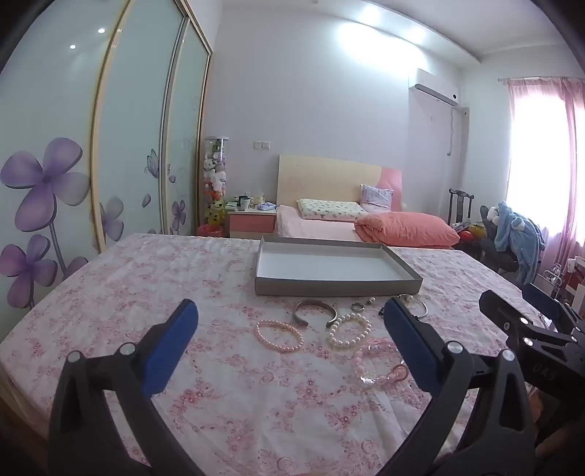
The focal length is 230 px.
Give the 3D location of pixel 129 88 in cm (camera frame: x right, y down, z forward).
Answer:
(-87.3, -81.2, 76.0)

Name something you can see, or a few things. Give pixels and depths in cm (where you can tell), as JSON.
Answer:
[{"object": "pink bead bracelet", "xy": [380, 363]}, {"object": "pink pearl bracelet", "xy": [279, 336]}, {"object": "sliding wardrobe", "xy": [110, 147], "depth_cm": 75.5}, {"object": "grey cuff", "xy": [315, 311], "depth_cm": 34.1}, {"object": "white pearl bracelet", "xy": [349, 330]}, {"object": "empty grey tray", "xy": [336, 286], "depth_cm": 37.2}]

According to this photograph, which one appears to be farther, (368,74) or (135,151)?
(368,74)

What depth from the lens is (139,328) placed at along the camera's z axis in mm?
244

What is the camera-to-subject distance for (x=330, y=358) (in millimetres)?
248

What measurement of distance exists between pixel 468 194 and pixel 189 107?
327.8 cm

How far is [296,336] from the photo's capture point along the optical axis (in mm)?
284

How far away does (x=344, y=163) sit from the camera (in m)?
2.336

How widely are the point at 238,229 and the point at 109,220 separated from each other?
1.362 metres

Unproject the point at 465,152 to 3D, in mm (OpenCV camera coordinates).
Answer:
(2533, -1263, 2361)

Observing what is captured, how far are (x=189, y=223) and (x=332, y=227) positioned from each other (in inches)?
55.28

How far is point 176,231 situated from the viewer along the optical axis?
5.821ft

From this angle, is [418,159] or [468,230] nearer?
[468,230]

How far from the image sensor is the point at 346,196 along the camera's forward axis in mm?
2430

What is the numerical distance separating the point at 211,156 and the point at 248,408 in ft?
7.340

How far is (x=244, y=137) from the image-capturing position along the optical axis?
2.198 m

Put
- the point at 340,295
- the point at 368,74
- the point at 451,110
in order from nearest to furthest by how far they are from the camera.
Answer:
1. the point at 340,295
2. the point at 368,74
3. the point at 451,110

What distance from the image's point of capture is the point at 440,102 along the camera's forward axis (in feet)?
7.272
